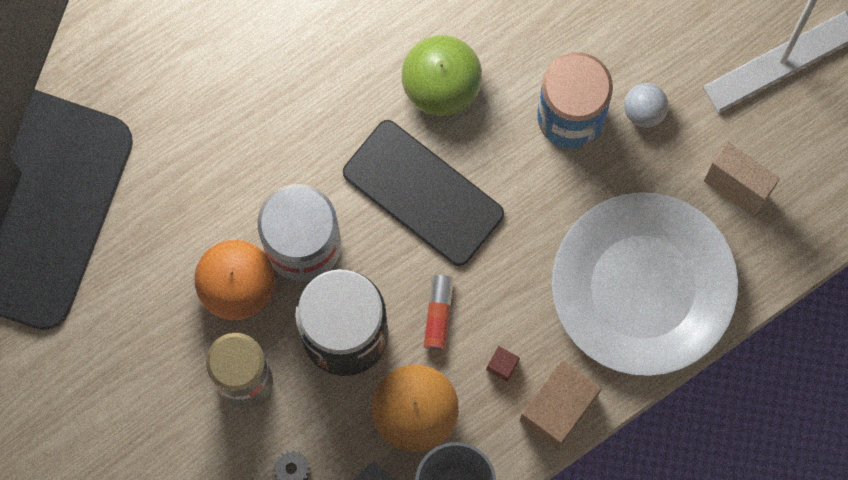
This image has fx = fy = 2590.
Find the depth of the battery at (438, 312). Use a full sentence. The distance from the camera to the battery at (438, 312) is 246 centimetres.
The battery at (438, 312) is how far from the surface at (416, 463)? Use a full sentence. From the surface at (416, 463) to the battery at (438, 312) it is 14 centimetres.
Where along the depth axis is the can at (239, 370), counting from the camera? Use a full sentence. From the look of it, the can at (239, 370) is 234 centimetres from the camera.
